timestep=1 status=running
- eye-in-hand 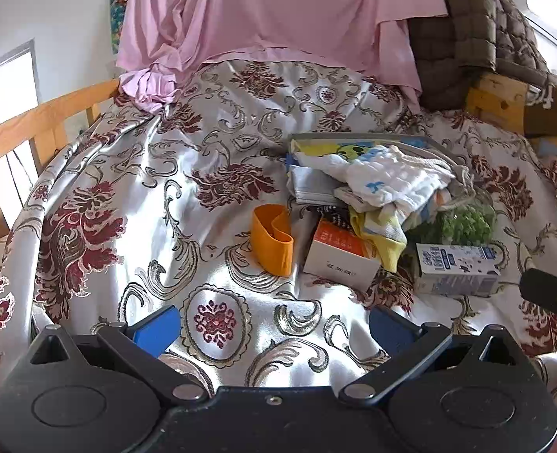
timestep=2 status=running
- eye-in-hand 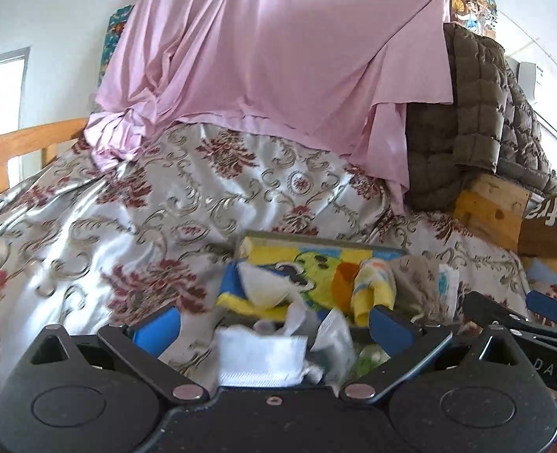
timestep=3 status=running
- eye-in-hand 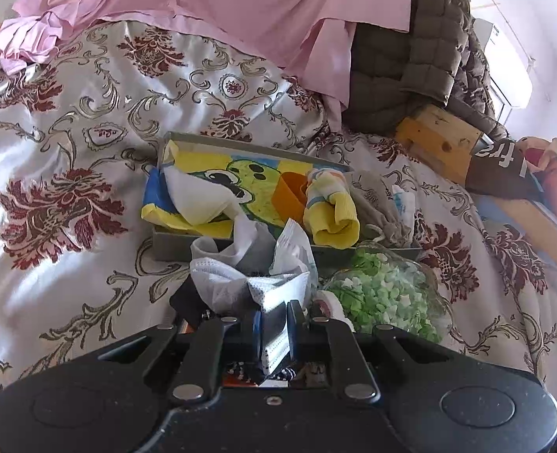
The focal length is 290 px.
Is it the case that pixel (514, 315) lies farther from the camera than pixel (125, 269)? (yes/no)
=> yes
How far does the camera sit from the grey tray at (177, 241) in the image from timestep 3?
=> 25.9 cm
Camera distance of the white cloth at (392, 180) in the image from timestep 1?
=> 29.3 cm
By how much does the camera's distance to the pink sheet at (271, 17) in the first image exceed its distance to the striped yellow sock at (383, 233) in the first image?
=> 64.5 cm
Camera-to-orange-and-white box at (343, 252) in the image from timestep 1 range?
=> 30.0 cm
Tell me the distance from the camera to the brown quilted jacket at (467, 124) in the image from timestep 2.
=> 65.4 cm
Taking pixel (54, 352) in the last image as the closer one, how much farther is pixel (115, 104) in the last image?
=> 26.5 cm
